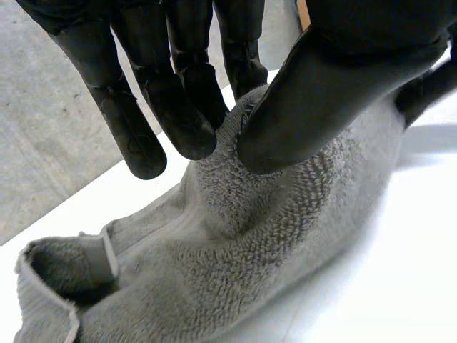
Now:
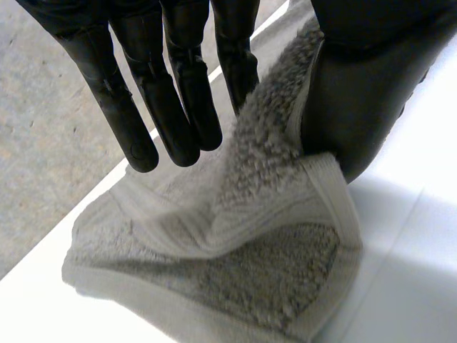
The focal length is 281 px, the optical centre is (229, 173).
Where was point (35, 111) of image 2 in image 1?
out of view
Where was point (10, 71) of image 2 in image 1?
out of view
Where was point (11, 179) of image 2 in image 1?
out of view
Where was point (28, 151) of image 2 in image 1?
out of view
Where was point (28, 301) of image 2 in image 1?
out of view
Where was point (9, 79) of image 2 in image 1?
out of view
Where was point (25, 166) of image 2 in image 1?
out of view
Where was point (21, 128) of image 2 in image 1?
out of view
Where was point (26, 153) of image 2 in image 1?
out of view
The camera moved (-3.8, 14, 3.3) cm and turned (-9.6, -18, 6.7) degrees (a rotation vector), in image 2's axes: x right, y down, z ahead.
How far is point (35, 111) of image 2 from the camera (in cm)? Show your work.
In image 1: out of view, so can't triangulate
Estimated depth ≈ 48.2 cm
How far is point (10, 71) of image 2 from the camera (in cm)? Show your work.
In image 1: out of view, so can't triangulate
Estimated depth ≈ 46.0 cm
